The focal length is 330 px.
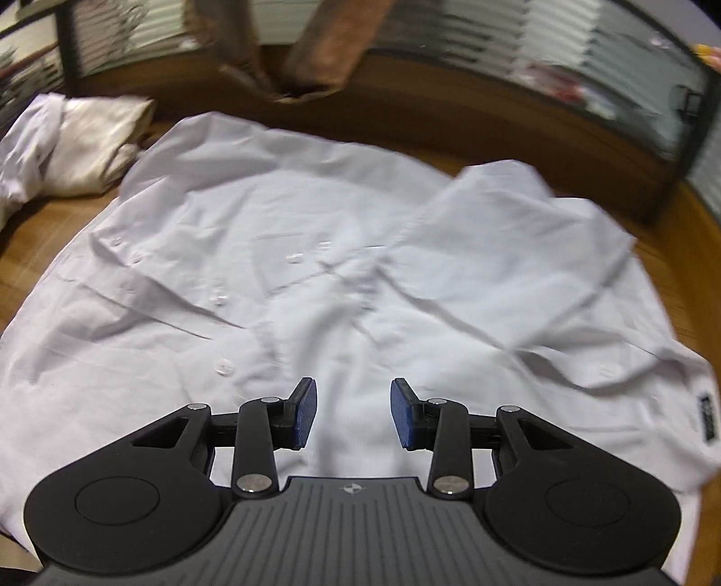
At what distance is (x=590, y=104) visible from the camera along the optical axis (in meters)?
0.333

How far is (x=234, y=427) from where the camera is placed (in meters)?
0.085

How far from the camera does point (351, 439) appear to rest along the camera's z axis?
7.14 inches

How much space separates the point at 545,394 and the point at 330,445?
154mm

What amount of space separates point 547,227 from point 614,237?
0.111 m

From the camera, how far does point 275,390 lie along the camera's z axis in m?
0.193

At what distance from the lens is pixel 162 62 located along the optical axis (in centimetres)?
38.9

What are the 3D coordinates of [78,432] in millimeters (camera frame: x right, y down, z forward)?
(-191, 84, 165)

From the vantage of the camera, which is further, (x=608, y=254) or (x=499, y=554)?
(x=608, y=254)

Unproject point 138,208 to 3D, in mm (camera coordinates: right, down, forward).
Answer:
(-214, -102, 275)

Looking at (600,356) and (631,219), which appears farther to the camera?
(631,219)

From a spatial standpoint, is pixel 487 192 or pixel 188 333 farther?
pixel 487 192

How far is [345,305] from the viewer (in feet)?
0.782

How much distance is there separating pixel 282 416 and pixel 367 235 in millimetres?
225

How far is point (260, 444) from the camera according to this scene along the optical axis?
0.070 m

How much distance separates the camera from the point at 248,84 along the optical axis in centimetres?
41.2

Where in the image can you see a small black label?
(705, 417)

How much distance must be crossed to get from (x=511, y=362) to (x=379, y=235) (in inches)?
6.07
